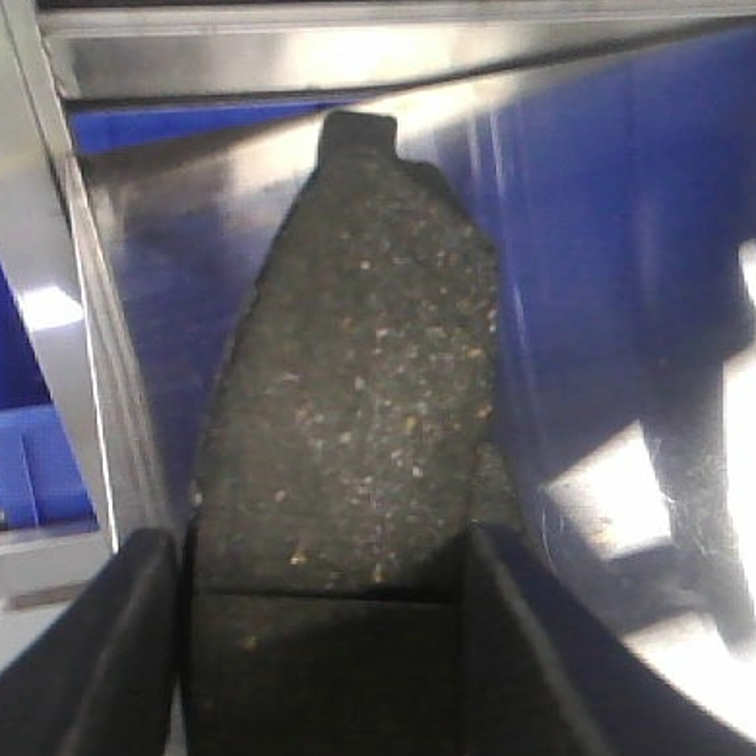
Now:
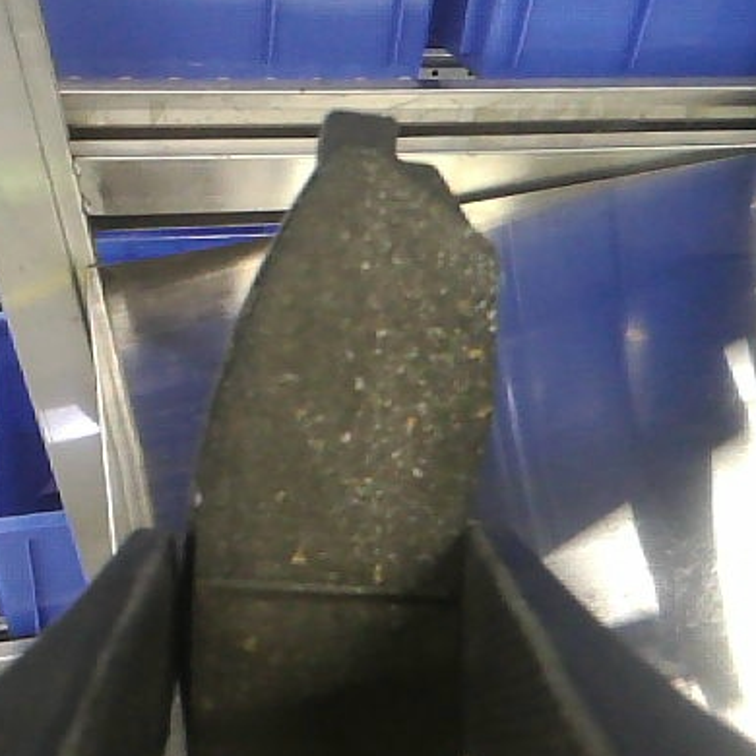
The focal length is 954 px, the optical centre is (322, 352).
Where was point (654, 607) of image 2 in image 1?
[669, 534]
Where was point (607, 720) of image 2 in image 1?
on the gripper
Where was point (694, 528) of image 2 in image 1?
[716, 445]
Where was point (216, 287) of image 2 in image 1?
[204, 180]
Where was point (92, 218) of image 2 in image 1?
[67, 101]
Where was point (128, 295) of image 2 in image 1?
[111, 188]
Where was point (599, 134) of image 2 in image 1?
[619, 0]
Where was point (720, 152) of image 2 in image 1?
[747, 19]
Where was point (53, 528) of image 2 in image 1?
[45, 423]
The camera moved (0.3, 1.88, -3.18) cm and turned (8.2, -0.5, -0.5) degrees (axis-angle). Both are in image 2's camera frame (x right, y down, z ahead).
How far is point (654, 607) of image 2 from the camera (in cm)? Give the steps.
In image 1: (669, 534)
Lens distortion: small
With the camera's turn undone = (669, 534) rotated by (-8.2, 0.5, 0.5) degrees = (690, 685)
Shift in y = 685 - 607 = 78 px
Pixels from centre = 685 - 352 = 333 px
Depth = (focal length × move down - pixels from centre × move ahead) / shift = (954 × 1.88 - 333 × (-3.18)) / 78 = (1793.52 - (-1058.94)) / 78 = 2852.46 / 78 = 36.6 cm
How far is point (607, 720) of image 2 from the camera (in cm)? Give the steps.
In image 1: it moves with the camera, so can't triangulate
Depth ≈ 7.6 cm
